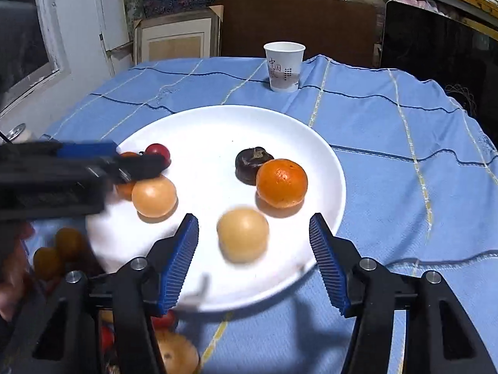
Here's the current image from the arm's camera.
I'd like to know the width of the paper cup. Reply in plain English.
Looks like 5.7 centimetres.
